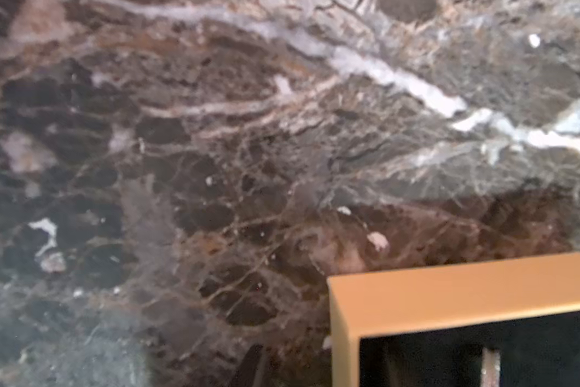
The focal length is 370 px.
Measured sideways from the fingers, the position of the tan box at pixel column 396, row 302 is 2 cm to the right.
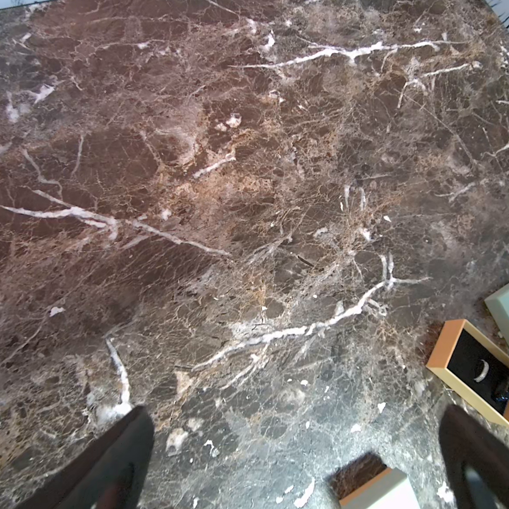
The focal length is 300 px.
Measured sideways from the fingers, the position of the tan box at pixel column 454, row 326 is 15 cm to the right.
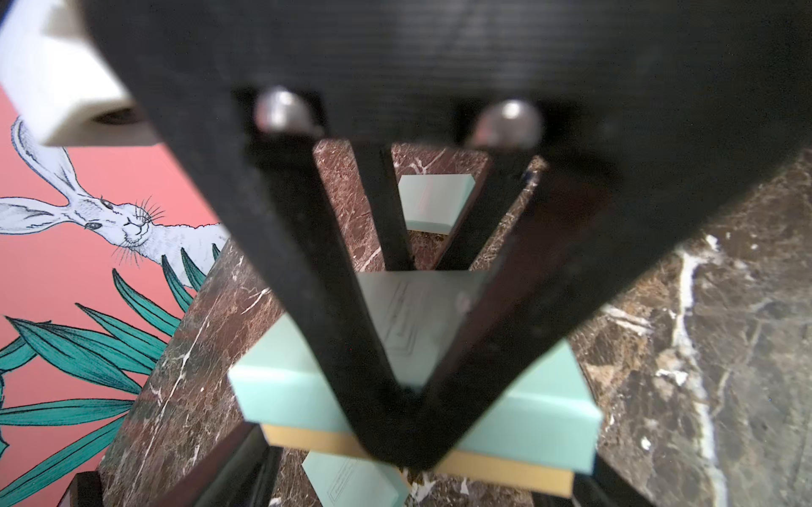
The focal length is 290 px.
Measured sideways from the fingers, the position of the mint-green lift-off lid at pixel column 539, row 426 is 3 cm to the right.
